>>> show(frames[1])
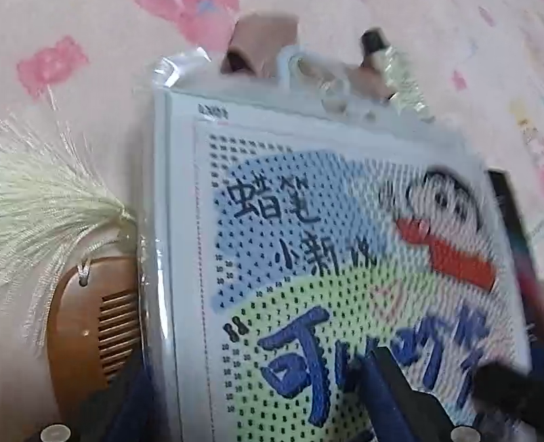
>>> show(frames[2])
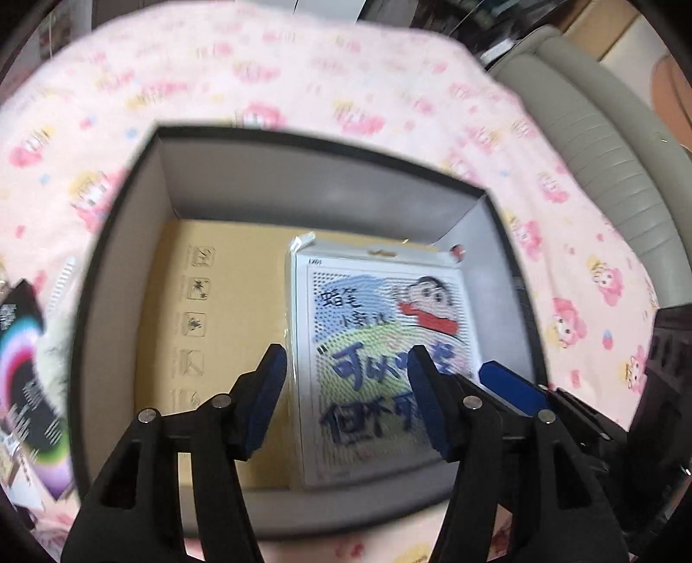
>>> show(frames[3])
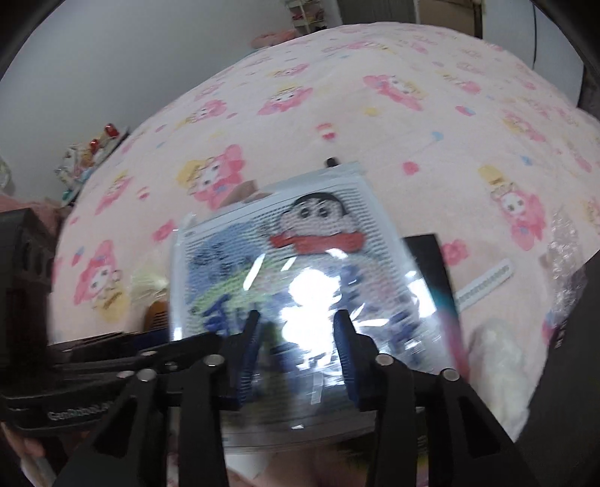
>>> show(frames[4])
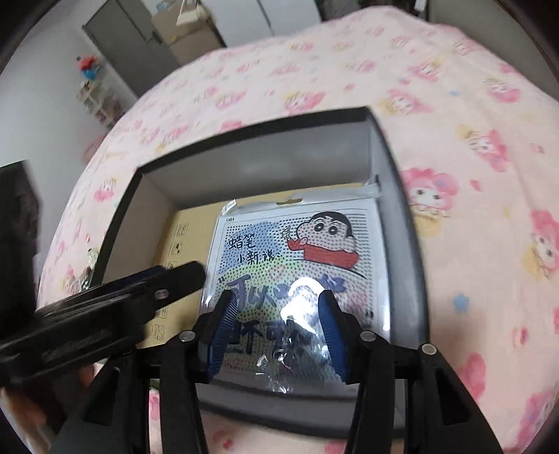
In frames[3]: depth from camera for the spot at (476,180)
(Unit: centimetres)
14.7 cm
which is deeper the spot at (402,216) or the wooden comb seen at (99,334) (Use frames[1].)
the spot at (402,216)
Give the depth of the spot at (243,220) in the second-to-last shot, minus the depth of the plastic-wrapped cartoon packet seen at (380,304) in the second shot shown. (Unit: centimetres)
-6.9 cm
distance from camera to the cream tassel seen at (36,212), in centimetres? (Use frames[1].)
11.7 cm
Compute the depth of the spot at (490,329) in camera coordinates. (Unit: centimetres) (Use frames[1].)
15.9 cm
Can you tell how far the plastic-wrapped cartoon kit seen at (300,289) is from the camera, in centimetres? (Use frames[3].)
12.2 cm
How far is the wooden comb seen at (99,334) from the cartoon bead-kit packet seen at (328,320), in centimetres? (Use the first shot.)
7.4 cm
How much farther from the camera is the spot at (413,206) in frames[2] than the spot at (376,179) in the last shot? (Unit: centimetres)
4.6 cm
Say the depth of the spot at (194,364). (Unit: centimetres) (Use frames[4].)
6.6 cm
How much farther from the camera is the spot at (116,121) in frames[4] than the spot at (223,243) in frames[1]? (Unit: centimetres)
147.6 cm
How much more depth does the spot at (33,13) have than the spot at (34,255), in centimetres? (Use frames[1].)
2.4 cm
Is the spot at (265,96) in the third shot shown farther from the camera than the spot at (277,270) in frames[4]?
yes
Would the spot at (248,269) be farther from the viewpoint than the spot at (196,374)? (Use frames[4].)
yes
